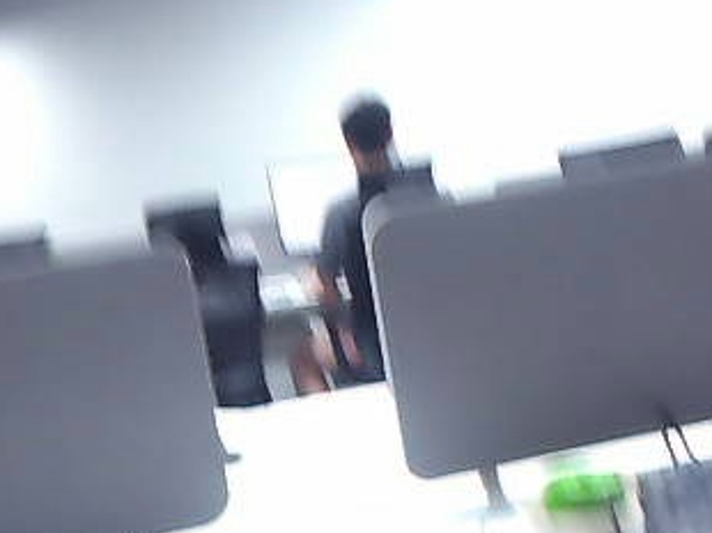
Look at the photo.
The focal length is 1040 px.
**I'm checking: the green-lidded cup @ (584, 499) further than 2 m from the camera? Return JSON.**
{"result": false}

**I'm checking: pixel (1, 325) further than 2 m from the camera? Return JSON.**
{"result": false}

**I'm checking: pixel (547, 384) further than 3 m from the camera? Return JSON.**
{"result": false}

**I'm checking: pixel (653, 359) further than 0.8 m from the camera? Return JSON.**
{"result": true}

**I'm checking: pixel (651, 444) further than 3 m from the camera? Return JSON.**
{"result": false}

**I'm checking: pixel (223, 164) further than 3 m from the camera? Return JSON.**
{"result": true}

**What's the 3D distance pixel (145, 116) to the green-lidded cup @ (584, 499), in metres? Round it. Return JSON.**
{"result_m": 5.2}

